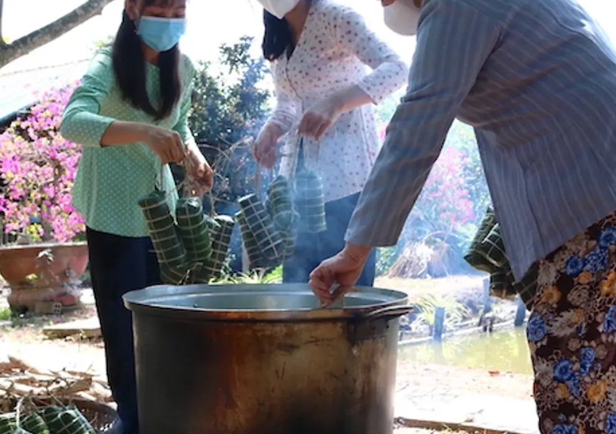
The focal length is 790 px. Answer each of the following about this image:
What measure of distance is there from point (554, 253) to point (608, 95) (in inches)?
16.1

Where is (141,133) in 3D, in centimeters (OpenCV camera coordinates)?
(-54, -27, 260)

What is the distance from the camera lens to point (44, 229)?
10434 millimetres

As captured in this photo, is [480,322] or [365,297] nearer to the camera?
[365,297]

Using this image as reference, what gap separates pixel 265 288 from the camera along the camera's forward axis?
274cm

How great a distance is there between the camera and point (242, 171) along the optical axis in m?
10.1

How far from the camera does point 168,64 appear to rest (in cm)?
306

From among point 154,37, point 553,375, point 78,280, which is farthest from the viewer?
point 78,280

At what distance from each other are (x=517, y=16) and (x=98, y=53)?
1.76 meters

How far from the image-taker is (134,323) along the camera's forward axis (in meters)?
2.28

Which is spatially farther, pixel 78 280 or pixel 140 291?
pixel 78 280

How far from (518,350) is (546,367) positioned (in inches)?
269

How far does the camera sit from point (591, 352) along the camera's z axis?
1.96m

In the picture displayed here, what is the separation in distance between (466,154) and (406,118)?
35.7ft

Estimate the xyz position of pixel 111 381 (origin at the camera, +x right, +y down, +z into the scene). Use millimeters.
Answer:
(-781, 653, 3189)

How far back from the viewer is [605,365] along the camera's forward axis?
1972 mm

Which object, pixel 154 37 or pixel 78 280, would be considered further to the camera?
pixel 78 280

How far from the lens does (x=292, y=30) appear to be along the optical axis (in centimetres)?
294

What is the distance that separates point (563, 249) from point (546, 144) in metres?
0.27

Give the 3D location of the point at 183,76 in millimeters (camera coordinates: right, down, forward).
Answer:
(-498, -563, 3187)

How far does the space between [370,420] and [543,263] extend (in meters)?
0.64

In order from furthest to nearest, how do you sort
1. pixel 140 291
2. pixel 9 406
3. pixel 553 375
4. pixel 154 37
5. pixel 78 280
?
pixel 78 280, pixel 9 406, pixel 154 37, pixel 140 291, pixel 553 375

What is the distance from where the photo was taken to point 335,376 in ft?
6.80
